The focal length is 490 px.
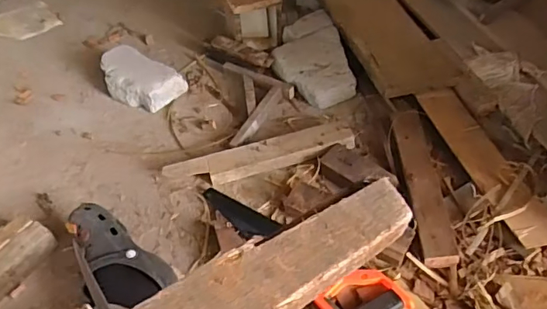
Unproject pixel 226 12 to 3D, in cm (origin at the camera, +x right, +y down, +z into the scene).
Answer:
(-11.8, -35.6, 123.9)

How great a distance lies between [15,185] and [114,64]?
1.185ft

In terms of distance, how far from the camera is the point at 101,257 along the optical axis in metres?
0.808

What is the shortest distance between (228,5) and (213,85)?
197mm

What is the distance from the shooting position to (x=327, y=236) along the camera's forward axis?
0.356m

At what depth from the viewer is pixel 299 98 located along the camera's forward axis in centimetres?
115.7

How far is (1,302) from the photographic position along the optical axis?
875 millimetres

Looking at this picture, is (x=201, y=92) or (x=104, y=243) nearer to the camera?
(x=104, y=243)

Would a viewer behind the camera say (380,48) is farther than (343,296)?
Yes

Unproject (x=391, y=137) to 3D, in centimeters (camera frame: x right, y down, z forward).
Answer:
(24.6, -3.5, 102.5)

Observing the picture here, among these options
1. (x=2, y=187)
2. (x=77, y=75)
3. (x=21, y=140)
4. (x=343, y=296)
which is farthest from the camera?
(x=77, y=75)

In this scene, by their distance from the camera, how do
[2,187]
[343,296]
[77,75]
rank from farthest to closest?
[77,75]
[2,187]
[343,296]

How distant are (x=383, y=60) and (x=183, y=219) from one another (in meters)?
0.635

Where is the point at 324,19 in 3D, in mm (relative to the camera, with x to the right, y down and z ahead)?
(130, -347, 1263)

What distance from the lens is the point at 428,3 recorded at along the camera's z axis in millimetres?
1295

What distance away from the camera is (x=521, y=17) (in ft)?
3.986

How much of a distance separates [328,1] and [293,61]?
0.817 ft

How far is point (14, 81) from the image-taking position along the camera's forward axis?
1.279 meters

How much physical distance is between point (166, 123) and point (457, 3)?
77.4 centimetres

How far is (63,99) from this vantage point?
4.006ft

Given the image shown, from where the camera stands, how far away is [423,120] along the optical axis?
3.559 ft

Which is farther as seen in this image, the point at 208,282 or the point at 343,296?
the point at 343,296

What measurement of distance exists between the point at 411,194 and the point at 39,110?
894 mm
